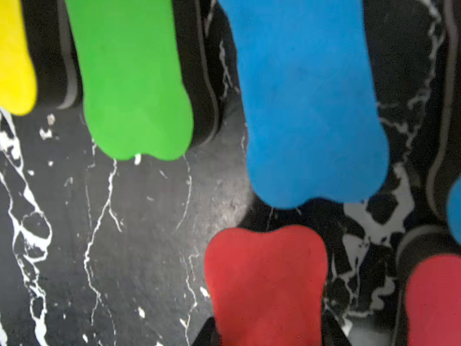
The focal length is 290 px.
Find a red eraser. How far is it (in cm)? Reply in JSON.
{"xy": [263, 270], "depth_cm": 8.5}
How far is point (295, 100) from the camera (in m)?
0.078
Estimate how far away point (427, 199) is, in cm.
9.3
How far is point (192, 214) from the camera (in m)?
0.119
